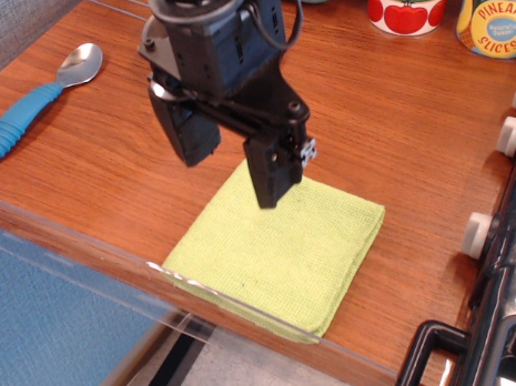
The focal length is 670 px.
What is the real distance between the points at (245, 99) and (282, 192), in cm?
6.0
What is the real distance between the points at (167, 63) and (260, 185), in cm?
7.3
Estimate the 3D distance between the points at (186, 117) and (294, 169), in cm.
6.2
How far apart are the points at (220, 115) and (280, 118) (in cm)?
4.6
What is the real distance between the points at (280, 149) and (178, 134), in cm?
6.9
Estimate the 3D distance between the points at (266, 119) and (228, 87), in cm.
2.2
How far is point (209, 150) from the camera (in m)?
0.37
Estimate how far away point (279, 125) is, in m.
0.29
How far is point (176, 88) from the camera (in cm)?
33.7
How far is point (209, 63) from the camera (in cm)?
28.5
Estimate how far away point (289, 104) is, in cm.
28.7
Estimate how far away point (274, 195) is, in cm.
31.7
